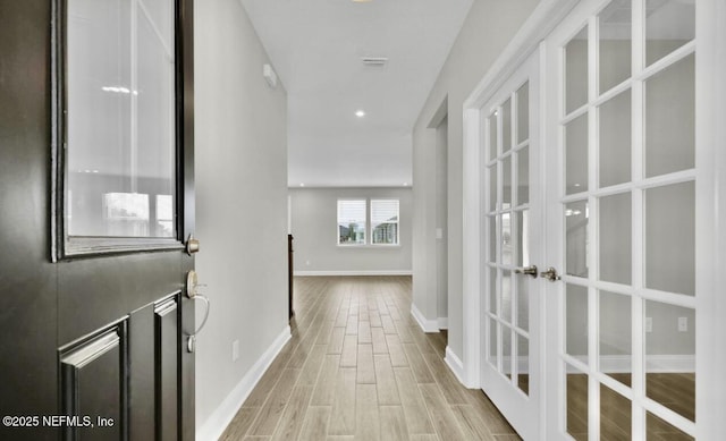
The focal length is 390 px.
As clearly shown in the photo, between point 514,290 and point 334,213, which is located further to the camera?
point 334,213

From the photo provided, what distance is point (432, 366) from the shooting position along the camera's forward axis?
10.2 feet

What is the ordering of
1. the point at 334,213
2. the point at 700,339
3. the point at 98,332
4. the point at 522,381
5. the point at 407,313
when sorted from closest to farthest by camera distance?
the point at 98,332
the point at 700,339
the point at 522,381
the point at 407,313
the point at 334,213

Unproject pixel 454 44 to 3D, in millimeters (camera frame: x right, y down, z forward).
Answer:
(693, -1334, 2936)

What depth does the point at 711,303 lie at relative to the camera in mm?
895

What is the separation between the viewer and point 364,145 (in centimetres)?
609

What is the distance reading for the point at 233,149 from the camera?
2.32m

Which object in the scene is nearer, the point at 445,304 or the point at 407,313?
the point at 445,304

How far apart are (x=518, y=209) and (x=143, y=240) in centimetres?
173

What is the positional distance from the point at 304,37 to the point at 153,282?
8.06ft

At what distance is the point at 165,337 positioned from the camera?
951 mm

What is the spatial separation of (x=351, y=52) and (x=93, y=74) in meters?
2.62

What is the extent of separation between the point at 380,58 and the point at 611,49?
212 centimetres

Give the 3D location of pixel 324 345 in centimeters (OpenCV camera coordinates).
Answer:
(-36, 119, 370)

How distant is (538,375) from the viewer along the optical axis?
5.72 feet

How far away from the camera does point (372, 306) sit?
5.91m

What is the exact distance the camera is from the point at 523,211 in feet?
6.47

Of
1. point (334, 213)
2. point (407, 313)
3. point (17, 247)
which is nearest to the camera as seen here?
point (17, 247)

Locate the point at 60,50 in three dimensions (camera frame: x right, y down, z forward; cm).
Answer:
(-45, -26, 58)

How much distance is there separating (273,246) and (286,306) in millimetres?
802

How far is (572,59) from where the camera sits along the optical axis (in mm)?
1547

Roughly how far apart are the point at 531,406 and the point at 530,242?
768mm
